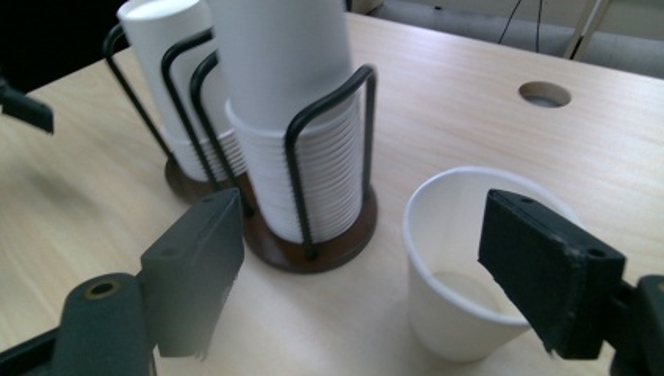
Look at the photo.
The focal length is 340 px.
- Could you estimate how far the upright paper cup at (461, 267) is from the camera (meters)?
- 0.227 m.
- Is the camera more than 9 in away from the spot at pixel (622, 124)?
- Yes.
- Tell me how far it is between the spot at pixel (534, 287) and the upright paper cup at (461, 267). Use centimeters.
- 15.8 cm.
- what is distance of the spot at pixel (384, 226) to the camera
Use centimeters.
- 25.8 cm.
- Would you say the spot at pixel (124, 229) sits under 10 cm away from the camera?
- No.
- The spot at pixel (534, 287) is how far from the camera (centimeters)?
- 7.7 cm.
